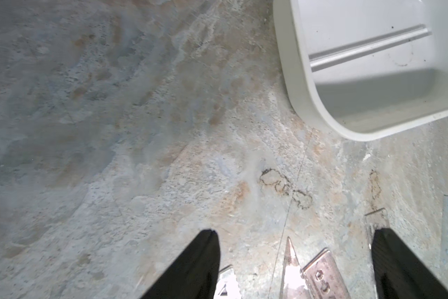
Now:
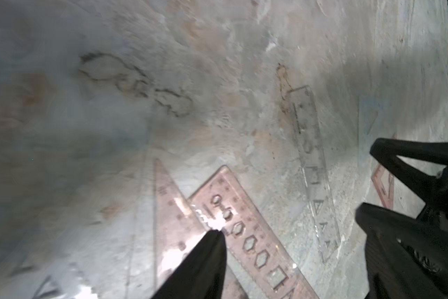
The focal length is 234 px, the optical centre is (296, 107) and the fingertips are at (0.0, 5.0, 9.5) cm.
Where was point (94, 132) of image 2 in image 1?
[261, 216]
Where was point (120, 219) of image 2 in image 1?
[265, 275]
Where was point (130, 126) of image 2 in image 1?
[278, 214]
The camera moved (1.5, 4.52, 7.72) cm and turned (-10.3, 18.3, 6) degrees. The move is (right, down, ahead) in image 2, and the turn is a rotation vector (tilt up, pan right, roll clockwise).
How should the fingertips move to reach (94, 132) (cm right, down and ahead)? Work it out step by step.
In image 1: (261, 216)
Lens distortion: small
Without the rotation = (261, 216) rotated by (10.3, -18.3, -6) degrees = (194, 183)
Parallax in x = 194 - 94 = 100 px
Pixels from centre = 194 - 296 = -102 px
Depth = (focal length · move right - pixels from centre · move ahead) / parallax = (234 · 1.5 - (-102) · 7.72) / 100 = (351 - (-787.44)) / 100 = 1138.44 / 100 = 11.4 cm
Right of the camera = (x - centre x) · depth / focal length = (94 - 296) · 11.4 / 234 = -9.8 cm
Down from the camera = (y - centre y) · depth / focal length = (132 - 107) · 11.4 / 234 = 1.2 cm
From the fingertips = (right, down, depth) - fingertips = (-9.8, 1.2, 11.4) - (0.0, 5.0, 9.5) = (-9.8, -3.8, 1.9) cm
Between the fingers? no
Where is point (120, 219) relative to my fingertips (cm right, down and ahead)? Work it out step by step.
In image 1: (265, 275)
Lens distortion: small
Without the rotation = (265, 275) rotated by (10.3, -18.3, -6) degrees = (207, 234)
Parallax in x = 207 - 120 = 87 px
Pixels from centre = 207 - 296 = -89 px
Depth = (focal length · move right - pixels from centre · move ahead) / parallax = (234 · 1.5 - (-89) · 7.72) / 87 = (351 - (-687.08)) / 87 = 1038.08 / 87 = 11.9 cm
Right of the camera ≈ -8.9 cm
Down from the camera ≈ 5.4 cm
From the fingertips = (right, down, depth) - fingertips = (-8.9, 5.4, 11.9) - (0.0, 5.0, 9.5) = (-8.9, 0.4, 2.4) cm
Between the fingers? no
